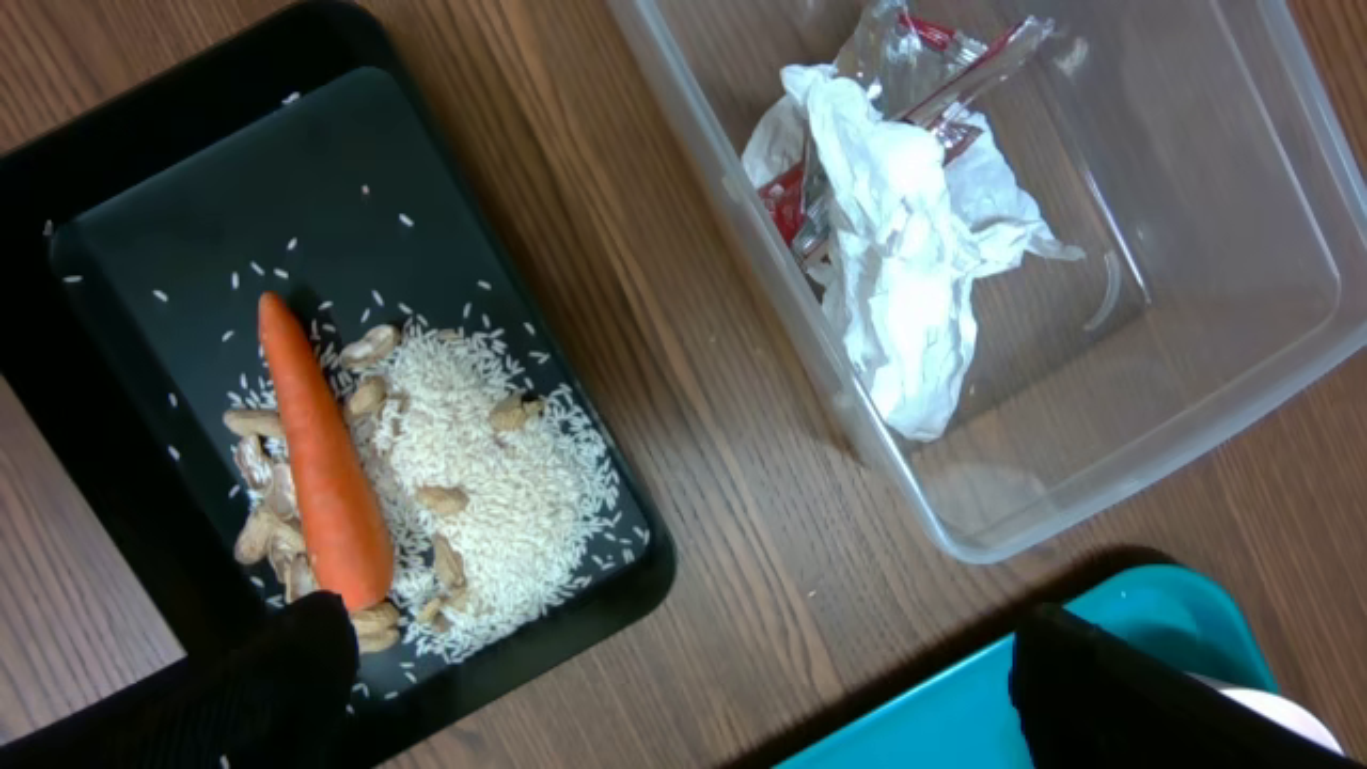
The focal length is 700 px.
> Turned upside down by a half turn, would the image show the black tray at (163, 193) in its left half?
no
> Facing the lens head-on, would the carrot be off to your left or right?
right
